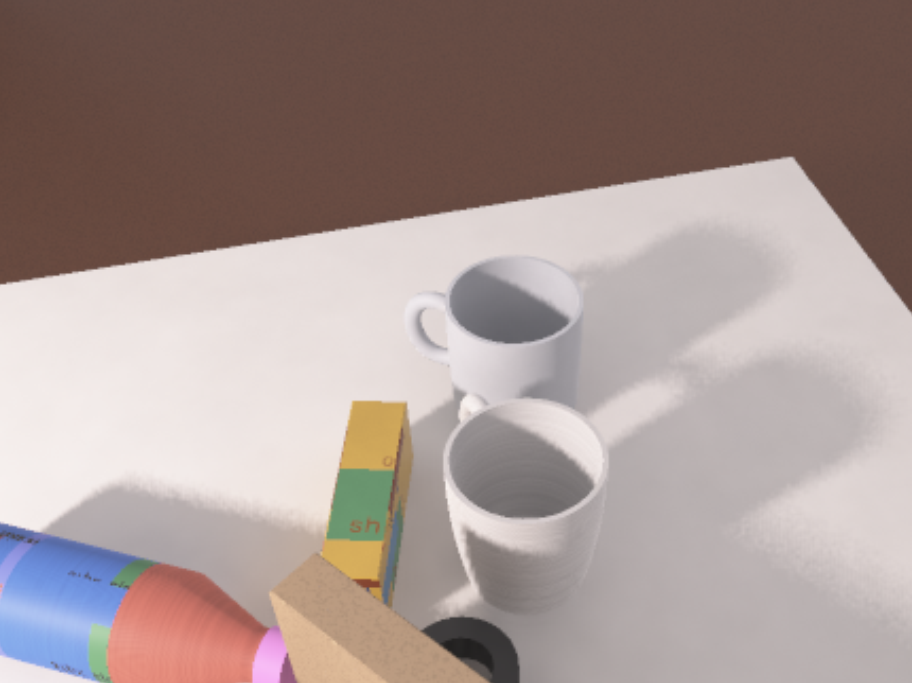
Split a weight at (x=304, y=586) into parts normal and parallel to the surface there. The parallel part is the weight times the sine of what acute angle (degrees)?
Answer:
0 degrees.
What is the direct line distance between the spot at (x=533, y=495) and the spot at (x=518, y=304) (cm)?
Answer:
13.1 centimeters.
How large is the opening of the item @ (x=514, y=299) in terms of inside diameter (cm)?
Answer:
7.1 centimeters.
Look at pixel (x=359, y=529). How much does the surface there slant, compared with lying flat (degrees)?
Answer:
0 degrees.
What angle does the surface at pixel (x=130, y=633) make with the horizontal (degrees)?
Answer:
35 degrees.
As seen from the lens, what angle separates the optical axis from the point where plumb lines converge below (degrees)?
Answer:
47 degrees.
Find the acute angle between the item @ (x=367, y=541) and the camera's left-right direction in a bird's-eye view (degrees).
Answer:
85 degrees.
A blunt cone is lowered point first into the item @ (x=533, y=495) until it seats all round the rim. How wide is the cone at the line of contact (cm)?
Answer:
7.2 centimeters.
